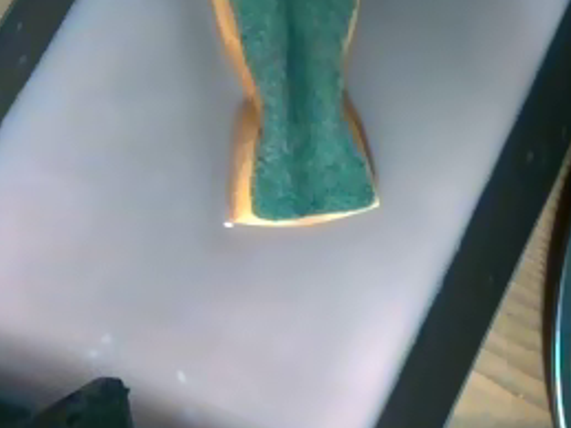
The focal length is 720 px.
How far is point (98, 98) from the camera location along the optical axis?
0.262 m

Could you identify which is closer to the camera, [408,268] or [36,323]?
[36,323]

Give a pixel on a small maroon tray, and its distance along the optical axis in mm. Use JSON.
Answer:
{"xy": [91, 210], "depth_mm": 265}

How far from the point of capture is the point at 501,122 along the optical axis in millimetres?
292

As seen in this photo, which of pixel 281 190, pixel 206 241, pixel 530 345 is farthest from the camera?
pixel 530 345

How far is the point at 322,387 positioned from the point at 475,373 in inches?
2.62

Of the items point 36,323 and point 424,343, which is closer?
point 36,323

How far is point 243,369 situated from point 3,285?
3.40 inches

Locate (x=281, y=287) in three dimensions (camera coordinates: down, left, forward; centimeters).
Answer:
(2.8, 0.0, 27.8)

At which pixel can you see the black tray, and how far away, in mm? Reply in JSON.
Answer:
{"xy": [479, 259], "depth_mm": 278}

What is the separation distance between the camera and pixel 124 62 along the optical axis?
263mm

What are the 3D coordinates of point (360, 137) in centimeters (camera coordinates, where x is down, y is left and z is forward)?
(-3.0, -3.0, 28.0)

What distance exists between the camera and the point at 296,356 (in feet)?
0.922

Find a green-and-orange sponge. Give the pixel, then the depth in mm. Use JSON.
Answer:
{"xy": [292, 93], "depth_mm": 247}

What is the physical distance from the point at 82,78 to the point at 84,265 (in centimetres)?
6.4

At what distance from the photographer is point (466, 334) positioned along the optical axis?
0.884ft

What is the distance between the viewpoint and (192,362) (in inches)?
10.81

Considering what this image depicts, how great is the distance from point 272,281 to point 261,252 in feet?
0.038

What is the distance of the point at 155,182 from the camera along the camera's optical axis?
26.8 centimetres

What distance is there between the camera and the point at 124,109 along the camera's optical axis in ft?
0.867
